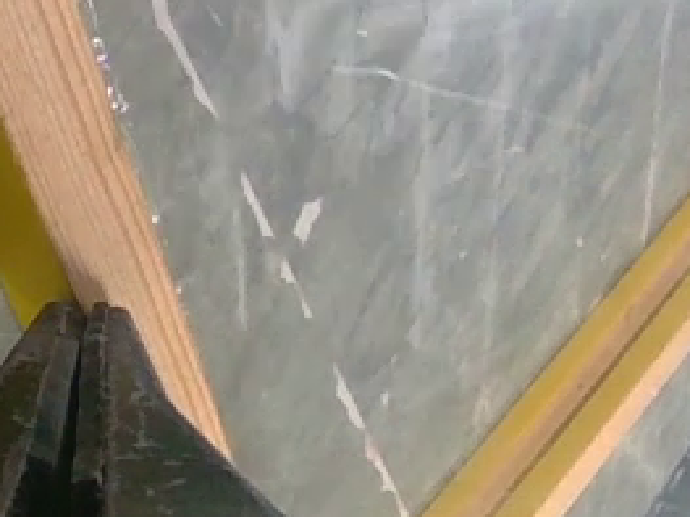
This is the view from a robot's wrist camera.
[INFO] viewer distance to point 310,234: 21 cm
[INFO] Euclidean distance point 628,221 to point 310,234: 14 cm
[INFO] 3D distance between point 334,24 and point 599,195: 13 cm
[INFO] extra depth of point 599,195 over point 568,3: 5 cm
[INFO] point 334,24 depth from viewpoint: 20 cm
[INFO] larger camera distance point 686,261 or point 182,87: point 686,261
